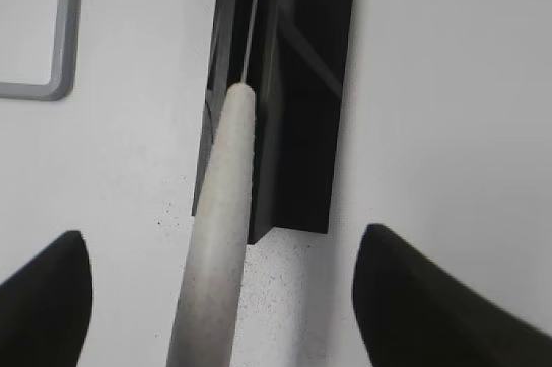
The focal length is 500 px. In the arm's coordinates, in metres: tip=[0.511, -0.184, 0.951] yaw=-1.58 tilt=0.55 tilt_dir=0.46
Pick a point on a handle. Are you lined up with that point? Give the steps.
Handle: pixel (212, 276)
Going straight down, the gripper lands at: (248, 254)
Error right in the picture: about -0.010 m
Error up in the picture: about -0.006 m
Picture right, in the arm's axes = (cos(yaw), sin(yaw)) = (cos(-1.58), sin(-1.58)) = (-0.009, -1.000)
Picture up, in the arm's axes = (-sin(yaw), cos(yaw)) = (1.000, -0.009)
Move = error right * picture right + error up * picture up = -0.010 * (-0.009, -1.000) + (-0.006) * (1.000, -0.009) = (-0.006, 0.010) m
Goal = tip + move = (0.511, -0.184) + (-0.006, 0.010) = (0.505, -0.174) m
Distance to move = sqrt((-0.006)^2 + 0.010^2) = 0.012 m
Lined up (within 0.02 m)? 0.012 < 0.02, so yes
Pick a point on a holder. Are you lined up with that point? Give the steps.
Holder: pixel (298, 92)
Going straight down, the gripper lands at: (248, 254)
Error right in the picture: about 0.004 m
Error up in the picture: about 0.073 m
Picture right, in the arm's axes = (cos(yaw), sin(yaw)) = (cos(-1.58), sin(-1.58)) = (-0.009, -1.000)
Picture up, in the arm's axes = (-sin(yaw), cos(yaw)) = (1.000, -0.009)
Move = error right * picture right + error up * picture up = 0.004 * (-0.009, -1.000) + 0.073 * (1.000, -0.009) = (0.073, -0.005) m
Goal = tip + move = (0.511, -0.184) + (0.073, -0.005) = (0.584, -0.189) m
Distance to move = sqrt(0.073^2 + (-0.005)^2) = 0.073 m
Lined up (within 0.02 m)? 0.073 >= 0.02, so no
